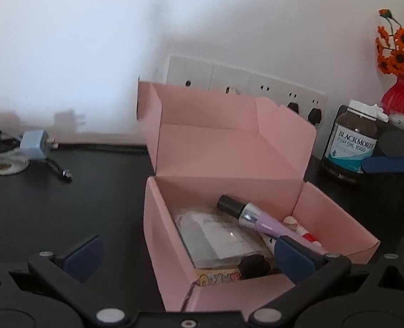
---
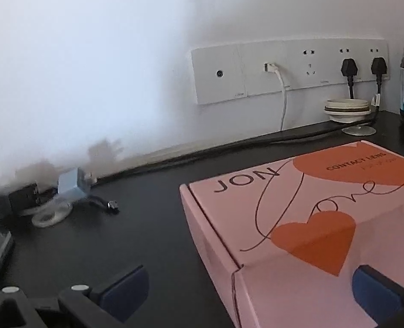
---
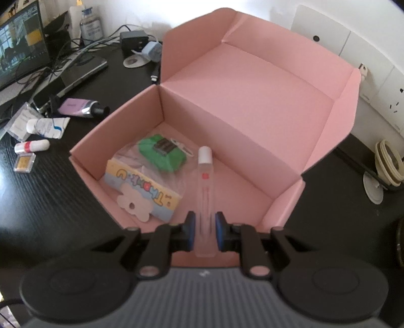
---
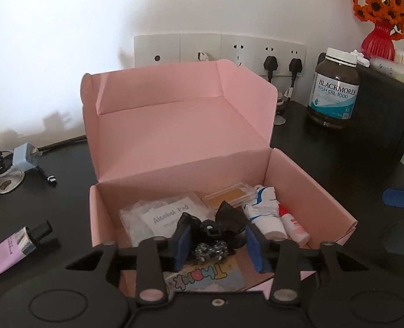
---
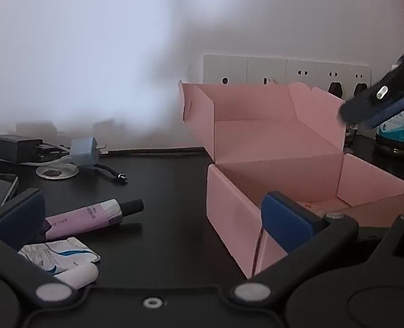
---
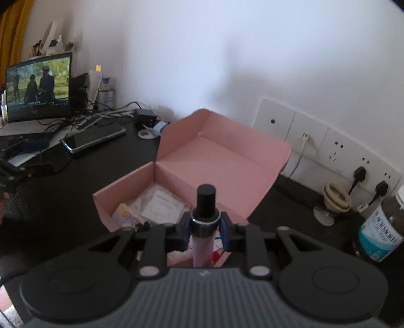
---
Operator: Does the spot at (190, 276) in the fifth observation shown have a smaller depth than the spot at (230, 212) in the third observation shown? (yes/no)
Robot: no
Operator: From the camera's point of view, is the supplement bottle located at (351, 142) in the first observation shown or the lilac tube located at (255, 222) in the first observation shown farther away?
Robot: the supplement bottle
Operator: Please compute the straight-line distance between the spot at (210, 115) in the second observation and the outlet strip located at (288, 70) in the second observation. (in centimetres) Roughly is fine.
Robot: 16 centimeters
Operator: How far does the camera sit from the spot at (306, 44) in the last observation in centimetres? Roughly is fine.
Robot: 29 centimeters
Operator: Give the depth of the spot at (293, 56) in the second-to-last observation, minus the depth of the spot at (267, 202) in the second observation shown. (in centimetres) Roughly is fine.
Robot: 44 centimeters
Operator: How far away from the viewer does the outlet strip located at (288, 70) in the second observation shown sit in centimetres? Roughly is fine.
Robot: 53 centimeters
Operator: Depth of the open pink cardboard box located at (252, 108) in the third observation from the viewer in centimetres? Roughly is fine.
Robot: 16 centimeters
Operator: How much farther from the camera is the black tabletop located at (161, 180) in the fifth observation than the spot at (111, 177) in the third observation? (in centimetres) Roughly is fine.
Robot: 27 centimeters
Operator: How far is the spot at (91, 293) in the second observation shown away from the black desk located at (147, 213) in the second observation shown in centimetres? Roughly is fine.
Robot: 24 centimeters
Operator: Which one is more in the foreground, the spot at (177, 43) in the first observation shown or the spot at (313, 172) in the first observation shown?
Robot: the spot at (177, 43) in the first observation shown
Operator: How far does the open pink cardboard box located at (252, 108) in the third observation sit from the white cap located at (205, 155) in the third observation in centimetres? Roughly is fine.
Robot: 6 centimeters
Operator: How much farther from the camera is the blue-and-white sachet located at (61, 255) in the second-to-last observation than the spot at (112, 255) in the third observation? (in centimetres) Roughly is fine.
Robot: 19 centimeters
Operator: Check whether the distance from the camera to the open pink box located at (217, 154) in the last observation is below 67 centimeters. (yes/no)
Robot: yes
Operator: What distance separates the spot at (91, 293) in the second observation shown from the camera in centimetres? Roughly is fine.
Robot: 10 centimeters
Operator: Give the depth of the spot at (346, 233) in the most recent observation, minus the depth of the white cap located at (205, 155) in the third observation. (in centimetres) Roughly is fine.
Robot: 13 centimeters
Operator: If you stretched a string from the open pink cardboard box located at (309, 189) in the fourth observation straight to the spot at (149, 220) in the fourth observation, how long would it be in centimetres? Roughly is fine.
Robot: 14 centimeters
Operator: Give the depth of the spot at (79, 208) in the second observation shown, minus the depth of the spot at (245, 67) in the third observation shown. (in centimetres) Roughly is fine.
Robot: 19 centimeters
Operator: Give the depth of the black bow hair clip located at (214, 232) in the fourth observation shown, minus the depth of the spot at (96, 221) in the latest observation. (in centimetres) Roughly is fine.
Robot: -11 centimeters
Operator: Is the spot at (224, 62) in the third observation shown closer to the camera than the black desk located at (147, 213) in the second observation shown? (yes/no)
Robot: yes
